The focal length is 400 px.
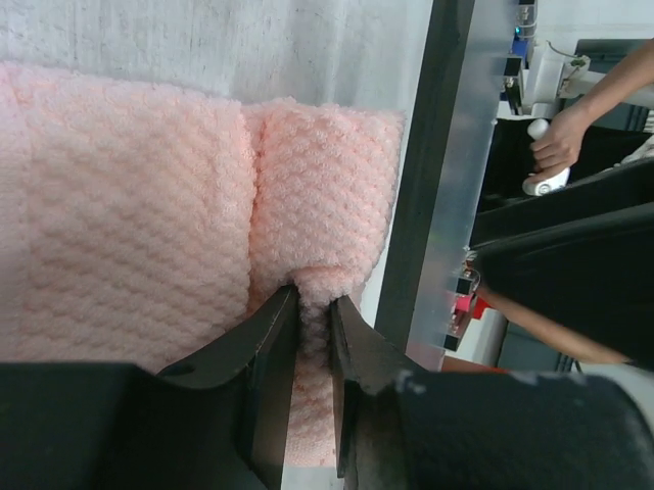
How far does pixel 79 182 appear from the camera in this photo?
84 millimetres

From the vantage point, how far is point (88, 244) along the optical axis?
0.089 m

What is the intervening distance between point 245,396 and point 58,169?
0.059 meters

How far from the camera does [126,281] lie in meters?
0.099

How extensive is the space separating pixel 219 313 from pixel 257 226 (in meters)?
0.031

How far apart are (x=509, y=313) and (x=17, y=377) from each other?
0.117 metres

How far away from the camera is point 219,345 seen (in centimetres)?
8.9

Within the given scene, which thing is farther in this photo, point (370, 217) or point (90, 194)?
point (370, 217)

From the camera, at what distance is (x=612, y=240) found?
0.339 ft

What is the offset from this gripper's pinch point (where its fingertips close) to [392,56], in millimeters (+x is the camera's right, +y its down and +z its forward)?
(45, -130, 83)

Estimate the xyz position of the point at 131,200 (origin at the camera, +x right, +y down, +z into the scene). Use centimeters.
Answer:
(-4.6, -1.2, 9.5)

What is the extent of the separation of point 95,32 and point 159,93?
0.057 feet

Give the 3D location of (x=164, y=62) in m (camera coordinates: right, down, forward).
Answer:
(-0.040, -0.047, 0.100)

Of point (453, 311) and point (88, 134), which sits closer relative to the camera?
point (88, 134)

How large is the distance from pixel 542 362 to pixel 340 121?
91.90 inches

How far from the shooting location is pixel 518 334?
2.133 m

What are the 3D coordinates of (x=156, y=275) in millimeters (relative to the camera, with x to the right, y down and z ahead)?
(-45, 7, 107)

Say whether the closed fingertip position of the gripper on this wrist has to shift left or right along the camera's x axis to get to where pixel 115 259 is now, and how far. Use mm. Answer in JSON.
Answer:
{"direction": "left", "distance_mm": 45}

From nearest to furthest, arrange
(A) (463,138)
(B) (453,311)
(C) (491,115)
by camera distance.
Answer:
(A) (463,138)
(C) (491,115)
(B) (453,311)

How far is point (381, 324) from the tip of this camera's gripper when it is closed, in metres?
0.206

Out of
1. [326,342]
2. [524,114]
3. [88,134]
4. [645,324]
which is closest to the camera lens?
[88,134]

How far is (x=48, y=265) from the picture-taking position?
0.271 feet

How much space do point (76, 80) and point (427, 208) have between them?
35.7 cm

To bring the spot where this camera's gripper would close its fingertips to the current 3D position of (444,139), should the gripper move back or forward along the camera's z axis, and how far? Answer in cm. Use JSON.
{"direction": "forward", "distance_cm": 24.9}

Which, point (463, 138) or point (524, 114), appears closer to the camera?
point (463, 138)

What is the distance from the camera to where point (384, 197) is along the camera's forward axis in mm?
140

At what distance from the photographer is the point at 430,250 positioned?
0.462 m
